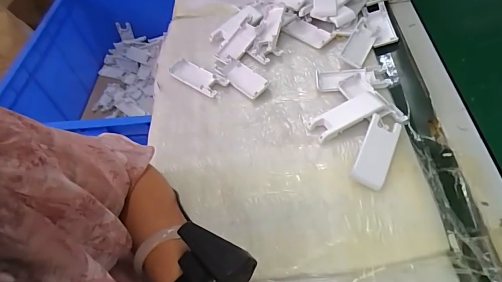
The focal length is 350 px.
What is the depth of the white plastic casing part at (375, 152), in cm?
42.7
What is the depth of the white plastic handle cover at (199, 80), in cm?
56.3
